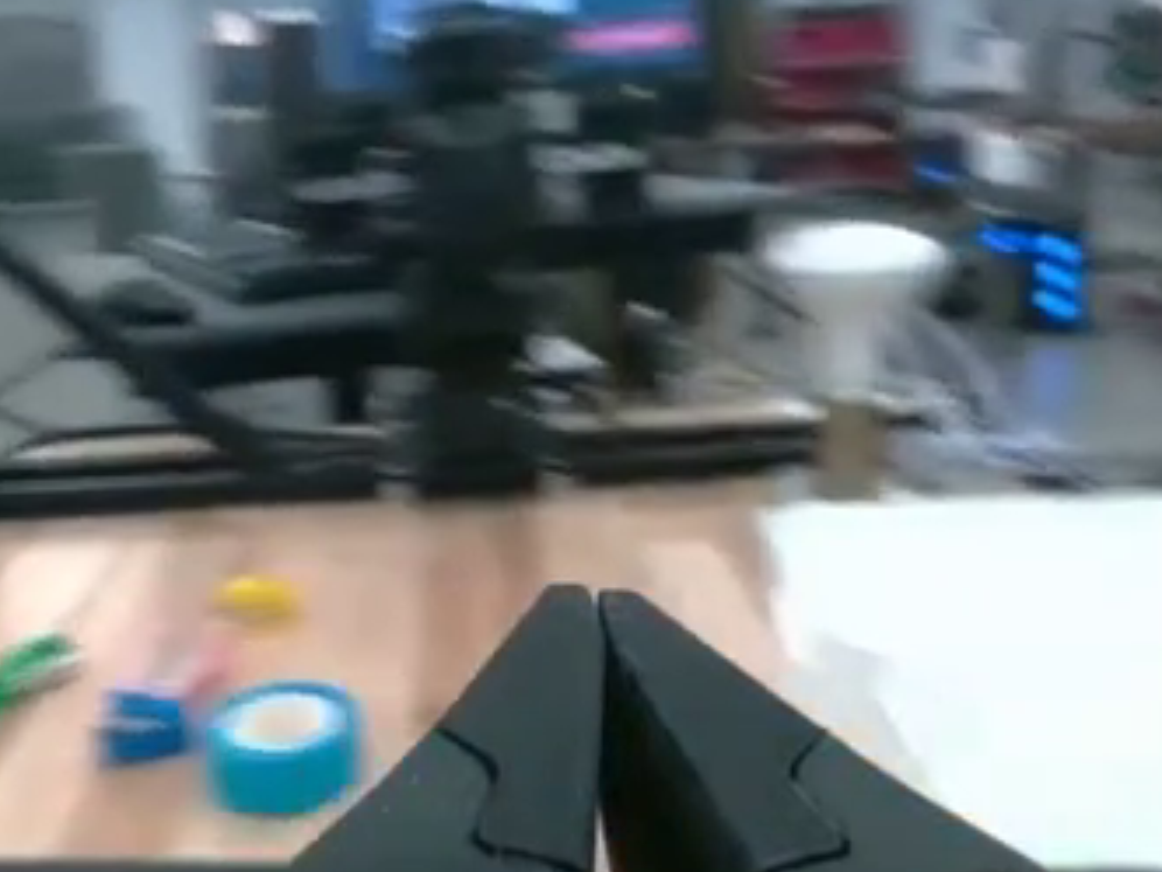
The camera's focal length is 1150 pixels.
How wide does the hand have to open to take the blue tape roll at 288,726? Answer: About 6cm across.
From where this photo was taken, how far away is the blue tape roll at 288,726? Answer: It's about 48cm away.
